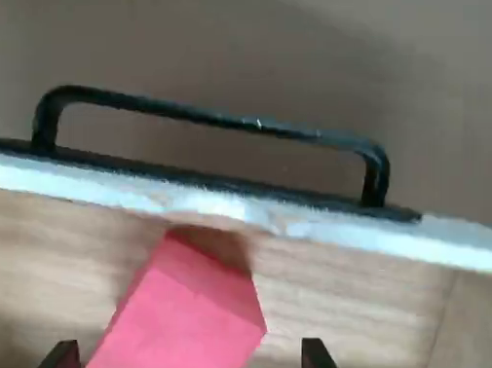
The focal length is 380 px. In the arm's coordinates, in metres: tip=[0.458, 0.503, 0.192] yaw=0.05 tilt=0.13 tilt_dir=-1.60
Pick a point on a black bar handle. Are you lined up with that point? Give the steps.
Black bar handle: pixel (50, 109)
Going straight down, the gripper lands at: (195, 326)
Offset right in the image ≈ -0.067 m
Offset up in the image ≈ 0.093 m
Image right, in the arm's axes = (cos(yaw), sin(yaw)) = (cos(0.05), sin(0.05)) = (0.999, 0.050)
Image up, in the arm's axes = (-sin(yaw), cos(yaw)) = (-0.050, 0.999)
Move = offset right × image right + offset up × image up = -0.067 × (0.999, 0.050) + 0.093 × (-0.050, 0.999) = (-0.072, 0.090) m
New position = tip + move = (0.458, 0.503) + (-0.072, 0.090) = (0.386, 0.593) m
Length of the move = √((-0.072)² + 0.090²) = 0.115 m
Lined up (within 0.02 m)? 0.115 ≥ 0.02, so no
